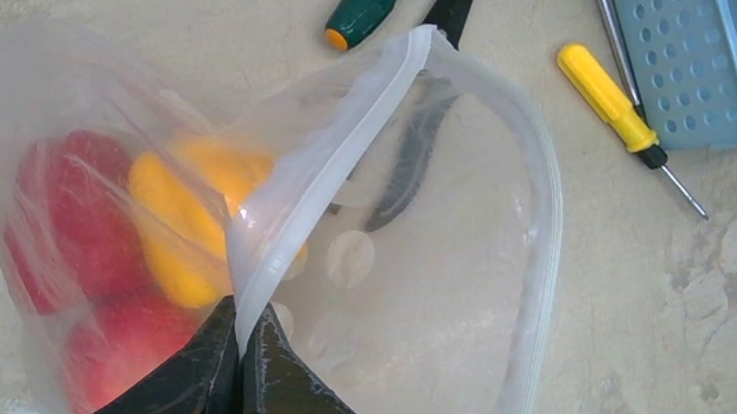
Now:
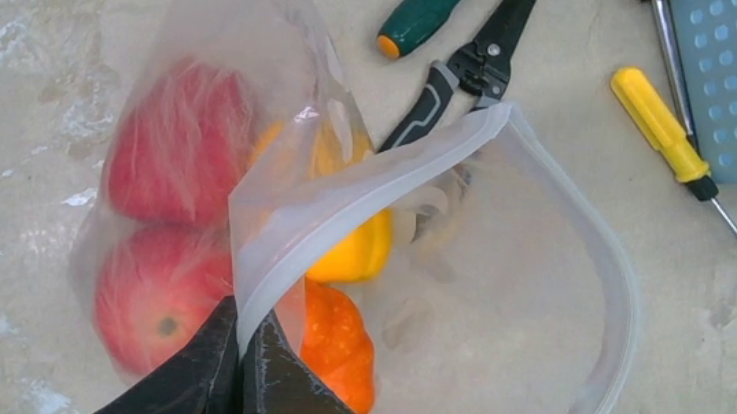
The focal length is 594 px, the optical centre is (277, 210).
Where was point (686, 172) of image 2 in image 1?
[636, 141]
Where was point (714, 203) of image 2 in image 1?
[664, 170]
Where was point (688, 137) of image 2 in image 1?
[635, 108]
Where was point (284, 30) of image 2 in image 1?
[232, 31]
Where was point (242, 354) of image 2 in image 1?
on the gripper
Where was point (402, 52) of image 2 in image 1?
[351, 44]
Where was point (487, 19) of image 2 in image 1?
[432, 6]
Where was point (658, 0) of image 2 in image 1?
out of view
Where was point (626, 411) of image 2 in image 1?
[597, 379]
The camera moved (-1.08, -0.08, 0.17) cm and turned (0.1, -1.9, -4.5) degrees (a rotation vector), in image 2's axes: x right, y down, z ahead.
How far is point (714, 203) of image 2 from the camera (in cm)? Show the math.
Same point in image 1: (664, 170)
Lens distortion: small
Without the rotation = (664, 170) rotated by (-0.1, 1.9, 4.5) degrees = (695, 202)
Shift in x = 695 - 714 = -19 px
Pixels from centre = 695 - 277 = 418 px
Depth = (focal length * move right - pixels from centre * move ahead) / shift = (594 * (-1.08) - 418 * 0.17) / (-19) = (-641.52 - 71.06) / (-19) = -712.58 / (-19) = 37.5 cm
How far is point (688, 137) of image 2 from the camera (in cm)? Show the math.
Same point in image 1: (635, 108)
Lens distortion: small
Without the rotation = (635, 108) rotated by (-0.1, 1.9, 4.5) degrees = (669, 137)
Shift in x = 669 - 688 = -19 px
Pixels from centre = 669 - 277 = 392 px
Depth = (focal length * move right - pixels from centre * move ahead) / shift = (594 * (-1.08) - 392 * 0.17) / (-19) = (-641.52 - 66.64) / (-19) = -708.16 / (-19) = 37.3 cm
